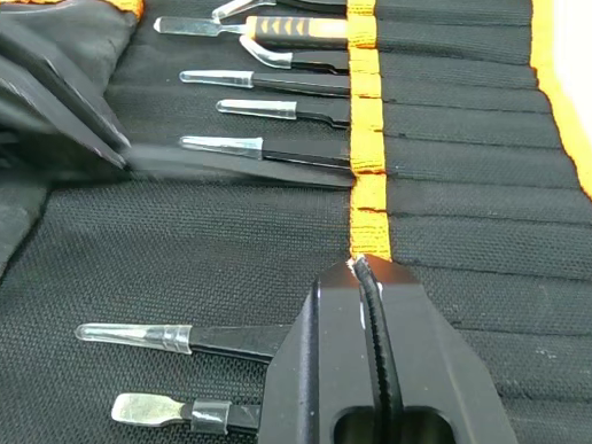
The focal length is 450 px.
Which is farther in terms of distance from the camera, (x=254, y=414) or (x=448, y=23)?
(x=448, y=23)

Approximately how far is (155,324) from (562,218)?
11.2cm

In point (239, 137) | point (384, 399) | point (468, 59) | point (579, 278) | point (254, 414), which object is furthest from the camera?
point (468, 59)

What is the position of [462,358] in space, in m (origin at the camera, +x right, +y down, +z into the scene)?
(0.025, 0.020, 0.065)

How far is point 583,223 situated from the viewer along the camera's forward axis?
12.2cm

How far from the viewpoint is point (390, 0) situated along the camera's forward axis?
0.185m

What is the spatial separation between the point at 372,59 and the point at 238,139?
6.3 centimetres

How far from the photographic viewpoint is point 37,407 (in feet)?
0.311

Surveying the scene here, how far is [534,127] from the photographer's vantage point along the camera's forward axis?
14.8 centimetres

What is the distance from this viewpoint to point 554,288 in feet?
0.363

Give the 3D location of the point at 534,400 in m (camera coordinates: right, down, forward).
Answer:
(0.052, 0.039, 0.093)

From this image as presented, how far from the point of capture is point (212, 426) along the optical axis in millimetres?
90

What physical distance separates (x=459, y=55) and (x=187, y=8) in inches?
4.40

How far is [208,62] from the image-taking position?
0.171 meters

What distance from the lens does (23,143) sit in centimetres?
12.5

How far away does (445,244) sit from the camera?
0.118m

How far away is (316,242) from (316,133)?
0.043 metres

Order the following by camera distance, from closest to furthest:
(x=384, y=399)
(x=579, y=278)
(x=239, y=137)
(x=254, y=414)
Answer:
(x=384, y=399)
(x=254, y=414)
(x=579, y=278)
(x=239, y=137)

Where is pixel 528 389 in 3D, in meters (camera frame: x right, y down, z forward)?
(0.051, 0.037, 0.095)

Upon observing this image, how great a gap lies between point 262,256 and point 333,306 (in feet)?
0.154

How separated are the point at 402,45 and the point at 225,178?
9.2 centimetres

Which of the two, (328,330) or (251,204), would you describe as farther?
(251,204)

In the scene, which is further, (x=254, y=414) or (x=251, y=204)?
(x=251, y=204)
